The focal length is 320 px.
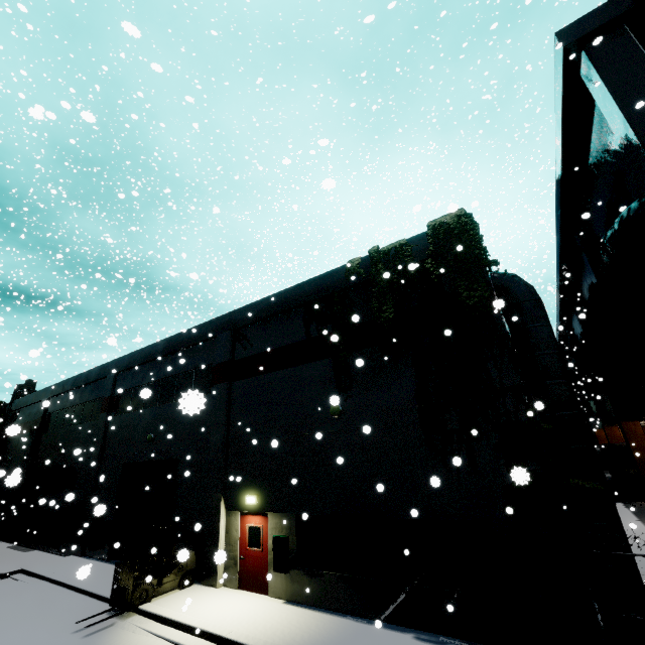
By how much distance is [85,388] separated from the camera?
23219 mm

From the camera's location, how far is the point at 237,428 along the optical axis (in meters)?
13.5

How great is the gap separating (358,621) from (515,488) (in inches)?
220

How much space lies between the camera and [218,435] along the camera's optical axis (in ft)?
45.1

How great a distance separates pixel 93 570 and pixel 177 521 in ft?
16.1

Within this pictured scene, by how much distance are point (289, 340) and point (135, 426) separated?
37.6 ft

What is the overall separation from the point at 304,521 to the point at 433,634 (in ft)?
14.7

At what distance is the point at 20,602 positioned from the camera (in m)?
12.3

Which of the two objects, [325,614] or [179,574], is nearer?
[325,614]

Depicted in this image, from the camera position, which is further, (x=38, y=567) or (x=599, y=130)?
(x=38, y=567)

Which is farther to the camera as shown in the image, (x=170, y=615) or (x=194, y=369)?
(x=194, y=369)

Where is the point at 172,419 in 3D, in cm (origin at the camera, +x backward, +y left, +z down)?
(-1622, 753, 489)

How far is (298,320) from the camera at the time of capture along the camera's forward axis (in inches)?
522

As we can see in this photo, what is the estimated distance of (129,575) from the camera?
34.6ft

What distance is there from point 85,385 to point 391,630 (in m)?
24.5

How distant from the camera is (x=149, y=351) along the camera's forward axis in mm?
19062

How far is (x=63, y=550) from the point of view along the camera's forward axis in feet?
59.0

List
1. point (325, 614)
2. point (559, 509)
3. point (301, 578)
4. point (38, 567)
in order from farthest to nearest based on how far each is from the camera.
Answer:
point (38, 567) → point (301, 578) → point (325, 614) → point (559, 509)

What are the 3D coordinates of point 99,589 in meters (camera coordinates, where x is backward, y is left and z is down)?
(-12.17, 8.43, 10.06)

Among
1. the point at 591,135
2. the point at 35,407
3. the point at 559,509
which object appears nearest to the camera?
the point at 559,509

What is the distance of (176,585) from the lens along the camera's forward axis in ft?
37.9

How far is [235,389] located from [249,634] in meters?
8.05

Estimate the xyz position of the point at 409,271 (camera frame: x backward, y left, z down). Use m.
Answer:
(-10.70, -2.89, -1.69)
